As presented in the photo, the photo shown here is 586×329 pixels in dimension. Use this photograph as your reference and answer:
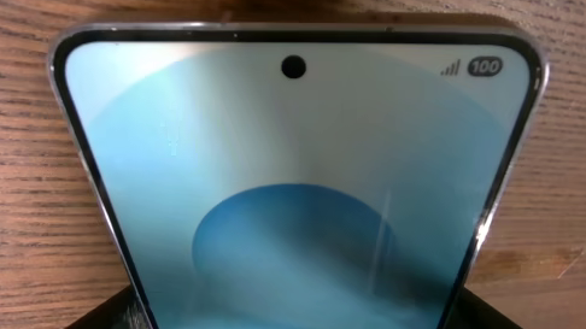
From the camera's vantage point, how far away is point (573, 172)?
0.400 feet

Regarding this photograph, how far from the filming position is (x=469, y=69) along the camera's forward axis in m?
0.06

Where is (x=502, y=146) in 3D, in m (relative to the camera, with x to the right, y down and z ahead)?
(0.034, -0.003, 0.062)

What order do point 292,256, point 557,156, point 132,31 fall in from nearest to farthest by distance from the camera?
point 132,31, point 292,256, point 557,156

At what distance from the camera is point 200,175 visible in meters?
0.07

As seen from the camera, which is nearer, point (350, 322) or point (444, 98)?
point (444, 98)

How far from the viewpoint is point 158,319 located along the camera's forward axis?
86 millimetres

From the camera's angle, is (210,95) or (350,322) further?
(350,322)

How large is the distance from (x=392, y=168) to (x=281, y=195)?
0.062 feet

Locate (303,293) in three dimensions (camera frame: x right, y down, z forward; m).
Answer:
(0.002, 0.027, 0.081)

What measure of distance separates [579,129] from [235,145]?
105 mm

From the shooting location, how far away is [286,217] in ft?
0.23

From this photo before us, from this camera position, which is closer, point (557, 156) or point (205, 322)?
point (205, 322)

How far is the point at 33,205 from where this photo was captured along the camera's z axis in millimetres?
77

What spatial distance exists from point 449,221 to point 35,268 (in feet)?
0.28

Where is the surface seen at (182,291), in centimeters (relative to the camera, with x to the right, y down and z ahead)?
(-2.3, 2.6, 8.1)

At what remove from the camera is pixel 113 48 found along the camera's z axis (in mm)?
55

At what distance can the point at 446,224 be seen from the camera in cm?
7.1

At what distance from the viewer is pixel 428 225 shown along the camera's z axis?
2.79 inches

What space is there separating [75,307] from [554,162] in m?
0.14

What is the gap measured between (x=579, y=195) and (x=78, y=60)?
0.493ft

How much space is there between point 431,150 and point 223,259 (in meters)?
0.04

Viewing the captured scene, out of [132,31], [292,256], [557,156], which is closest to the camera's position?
[132,31]
